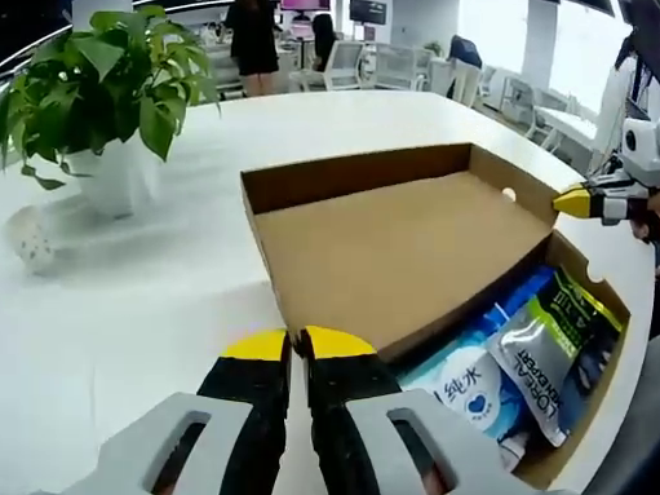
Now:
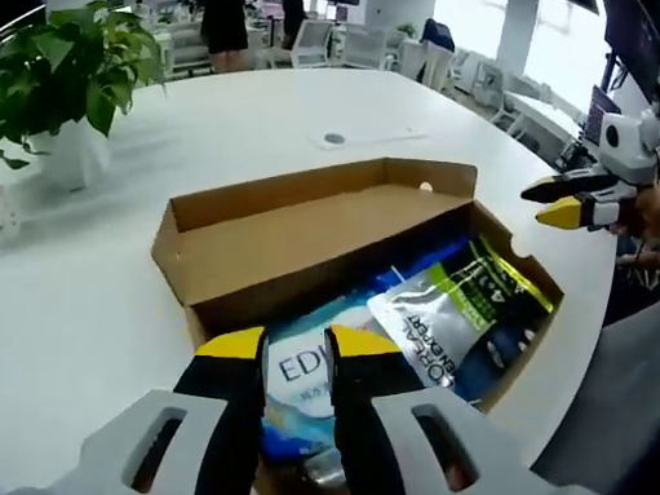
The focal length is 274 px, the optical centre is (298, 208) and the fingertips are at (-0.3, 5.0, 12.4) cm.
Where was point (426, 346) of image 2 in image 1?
[534, 379]
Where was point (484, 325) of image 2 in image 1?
[575, 351]
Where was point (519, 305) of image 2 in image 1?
[596, 328]
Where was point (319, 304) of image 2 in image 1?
[435, 350]
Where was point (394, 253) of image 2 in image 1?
[493, 291]
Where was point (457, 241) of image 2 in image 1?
[540, 270]
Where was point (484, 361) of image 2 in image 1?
[576, 384]
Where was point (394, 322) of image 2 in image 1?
[508, 360]
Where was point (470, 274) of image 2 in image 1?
[559, 304]
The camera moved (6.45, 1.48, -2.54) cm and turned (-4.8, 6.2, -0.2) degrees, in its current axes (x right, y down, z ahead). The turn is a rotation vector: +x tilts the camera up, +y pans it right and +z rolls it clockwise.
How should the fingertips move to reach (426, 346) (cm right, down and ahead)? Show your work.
Match in image 1: (534, 379)
Lens distortion: too large to triangulate
Estimated depth ≈ 16.0 cm
Right of the camera ≈ 9.0 cm
Down from the camera ≈ 9.8 cm
From the fingertips = (right, down, depth) - fingertips = (9.0, 9.8, 16.0) - (-0.3, 5.0, 12.4) = (9.3, 4.8, 3.6) cm
Would closing now pinch that exact spot? no
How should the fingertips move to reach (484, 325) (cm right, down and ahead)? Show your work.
Match in image 1: (575, 351)
Lens distortion: too large to triangulate
Estimated depth ≈ 16.7 cm
Right of the camera ≈ 14.9 cm
Down from the camera ≈ 9.4 cm
From the fingertips = (right, down, depth) - fingertips = (14.9, 9.4, 16.7) - (-0.3, 5.0, 12.4) = (15.2, 4.4, 4.3) cm
Would closing now pinch that exact spot? no
